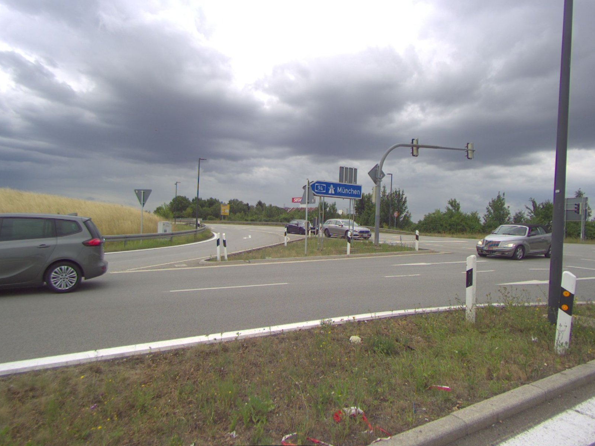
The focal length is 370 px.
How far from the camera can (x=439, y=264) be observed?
42.8 ft

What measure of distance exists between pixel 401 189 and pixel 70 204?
40.2m

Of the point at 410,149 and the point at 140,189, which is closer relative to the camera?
the point at 140,189

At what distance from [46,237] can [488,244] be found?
16.5 metres

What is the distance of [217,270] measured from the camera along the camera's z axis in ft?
35.2

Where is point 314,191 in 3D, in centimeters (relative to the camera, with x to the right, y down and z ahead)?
(86, -155, 1912)

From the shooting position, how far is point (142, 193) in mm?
21397

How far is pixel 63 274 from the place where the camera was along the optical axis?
745cm

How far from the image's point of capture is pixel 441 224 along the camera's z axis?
149 ft

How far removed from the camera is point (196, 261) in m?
12.8

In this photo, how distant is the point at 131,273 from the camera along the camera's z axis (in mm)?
9883

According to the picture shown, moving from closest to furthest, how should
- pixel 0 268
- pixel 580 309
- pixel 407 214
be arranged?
pixel 580 309 → pixel 0 268 → pixel 407 214

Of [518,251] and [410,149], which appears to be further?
[410,149]

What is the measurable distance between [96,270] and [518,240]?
16.1 metres

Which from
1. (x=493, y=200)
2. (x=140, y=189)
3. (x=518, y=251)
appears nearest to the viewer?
(x=518, y=251)

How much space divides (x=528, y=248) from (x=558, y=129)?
1271 cm

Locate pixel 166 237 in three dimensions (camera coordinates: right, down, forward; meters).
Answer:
(-8.31, 0.87, 22.73)

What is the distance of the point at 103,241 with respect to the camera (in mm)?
7812

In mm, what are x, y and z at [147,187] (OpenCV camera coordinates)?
(-8935, -2049, 21388)

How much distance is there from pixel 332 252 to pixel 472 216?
3564 centimetres

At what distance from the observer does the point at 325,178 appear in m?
19.5

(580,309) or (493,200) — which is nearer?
(580,309)

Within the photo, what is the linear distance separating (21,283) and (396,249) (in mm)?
14539
